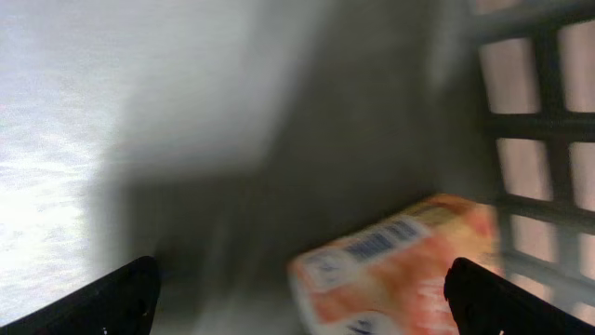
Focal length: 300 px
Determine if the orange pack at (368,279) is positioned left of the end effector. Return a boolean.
false
